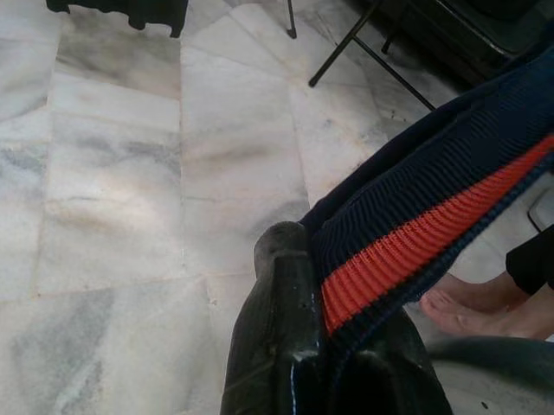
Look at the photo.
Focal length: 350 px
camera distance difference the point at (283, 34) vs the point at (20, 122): 16 inches
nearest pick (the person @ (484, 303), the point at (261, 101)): The person @ (484, 303)
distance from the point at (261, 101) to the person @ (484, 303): 31 inches
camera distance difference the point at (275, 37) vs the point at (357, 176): 43 inches
